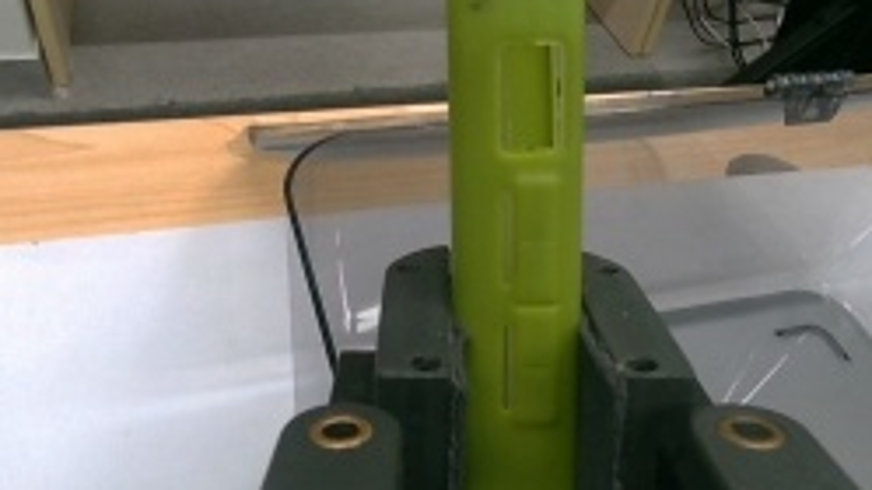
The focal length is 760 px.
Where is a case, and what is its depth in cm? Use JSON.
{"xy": [516, 201], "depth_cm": 8.7}
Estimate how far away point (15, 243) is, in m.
0.279
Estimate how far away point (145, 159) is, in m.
0.347
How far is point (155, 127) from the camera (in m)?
0.365
